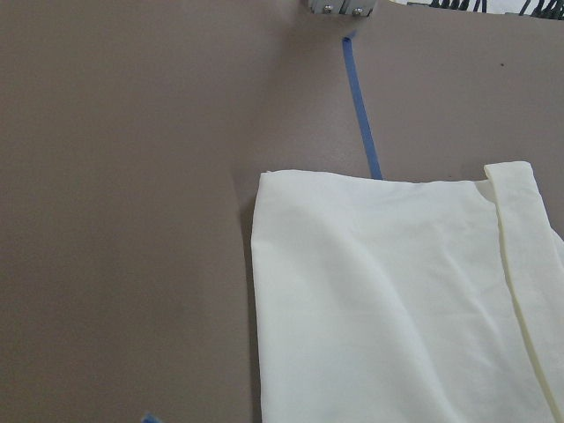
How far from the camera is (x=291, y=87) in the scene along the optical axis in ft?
1.24

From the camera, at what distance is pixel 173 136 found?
332 millimetres

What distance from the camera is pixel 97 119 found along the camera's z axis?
323 mm

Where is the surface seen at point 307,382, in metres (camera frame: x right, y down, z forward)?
(0.017, 0.112, 0.272)

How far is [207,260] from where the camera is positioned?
30.0 centimetres

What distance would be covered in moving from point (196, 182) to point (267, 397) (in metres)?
0.16

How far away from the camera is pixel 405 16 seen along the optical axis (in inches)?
17.71

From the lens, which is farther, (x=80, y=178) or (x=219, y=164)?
(x=219, y=164)

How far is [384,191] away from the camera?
35.2 cm

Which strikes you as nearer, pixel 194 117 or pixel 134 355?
pixel 134 355

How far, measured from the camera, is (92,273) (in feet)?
0.91

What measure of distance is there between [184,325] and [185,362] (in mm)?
24

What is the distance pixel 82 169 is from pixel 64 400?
0.518 ft

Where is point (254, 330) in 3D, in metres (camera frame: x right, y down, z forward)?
(-0.020, 0.083, 0.289)

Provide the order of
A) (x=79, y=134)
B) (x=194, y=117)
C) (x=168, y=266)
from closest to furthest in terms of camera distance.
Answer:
1. (x=168, y=266)
2. (x=79, y=134)
3. (x=194, y=117)

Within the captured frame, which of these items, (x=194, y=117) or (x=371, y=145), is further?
(x=371, y=145)

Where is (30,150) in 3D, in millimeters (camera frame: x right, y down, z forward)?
(-186, -47, 302)

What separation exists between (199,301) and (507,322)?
23.8cm

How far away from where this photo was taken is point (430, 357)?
0.29m

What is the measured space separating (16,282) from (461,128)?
1.305ft

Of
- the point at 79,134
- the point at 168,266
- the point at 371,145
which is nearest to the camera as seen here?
the point at 168,266

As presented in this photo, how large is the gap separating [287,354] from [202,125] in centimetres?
19.4

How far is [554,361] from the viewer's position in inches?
12.32
